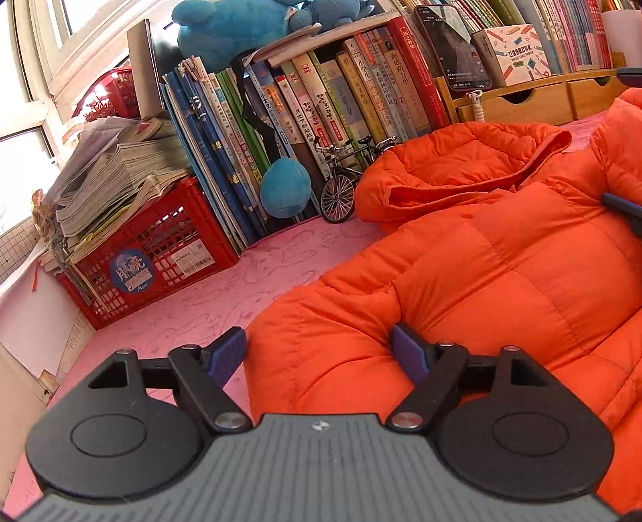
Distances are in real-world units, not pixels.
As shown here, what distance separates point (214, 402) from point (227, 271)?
347 mm

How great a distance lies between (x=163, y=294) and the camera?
434mm

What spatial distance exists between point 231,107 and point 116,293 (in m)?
0.363

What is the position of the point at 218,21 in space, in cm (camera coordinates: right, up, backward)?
(-13.5, 31.8, -28.6)

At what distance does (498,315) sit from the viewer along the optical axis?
4.50 inches

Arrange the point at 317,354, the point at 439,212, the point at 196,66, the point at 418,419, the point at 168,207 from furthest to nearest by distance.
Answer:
1. the point at 168,207
2. the point at 196,66
3. the point at 439,212
4. the point at 317,354
5. the point at 418,419

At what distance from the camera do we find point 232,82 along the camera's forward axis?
344mm

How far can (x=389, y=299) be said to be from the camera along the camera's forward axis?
0.507 feet

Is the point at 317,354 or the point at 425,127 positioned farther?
the point at 425,127

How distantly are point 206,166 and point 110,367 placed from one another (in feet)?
1.136

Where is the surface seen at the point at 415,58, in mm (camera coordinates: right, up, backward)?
(126, 267, -315)

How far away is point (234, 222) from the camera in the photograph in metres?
0.405

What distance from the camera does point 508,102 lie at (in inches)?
12.82

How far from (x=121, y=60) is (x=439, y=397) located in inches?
30.86

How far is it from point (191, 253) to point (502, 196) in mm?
387

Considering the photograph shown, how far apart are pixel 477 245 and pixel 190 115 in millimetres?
371

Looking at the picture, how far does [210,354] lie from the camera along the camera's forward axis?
106 millimetres

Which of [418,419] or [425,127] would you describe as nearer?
[418,419]

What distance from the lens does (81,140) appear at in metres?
0.275

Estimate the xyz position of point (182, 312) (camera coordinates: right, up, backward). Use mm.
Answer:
(-174, -65, -346)

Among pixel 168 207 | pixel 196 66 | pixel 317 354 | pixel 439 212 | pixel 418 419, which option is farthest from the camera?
pixel 168 207

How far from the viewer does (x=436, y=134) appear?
13.12 inches
